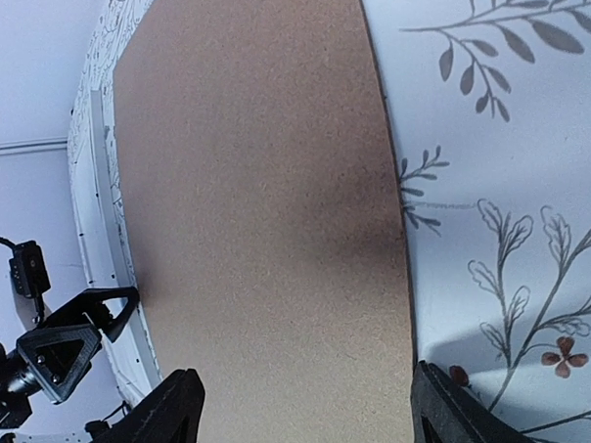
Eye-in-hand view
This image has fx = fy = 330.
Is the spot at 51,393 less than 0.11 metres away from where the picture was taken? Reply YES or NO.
NO
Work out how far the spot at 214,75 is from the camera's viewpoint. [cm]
15.3 centimetres from the camera.
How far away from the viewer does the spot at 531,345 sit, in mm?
Around 68 millimetres.
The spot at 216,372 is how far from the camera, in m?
Depth: 0.208 metres.
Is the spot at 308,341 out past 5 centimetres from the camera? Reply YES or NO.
YES
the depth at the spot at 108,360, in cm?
The spot at 108,360 sits about 80.1 centimetres away.
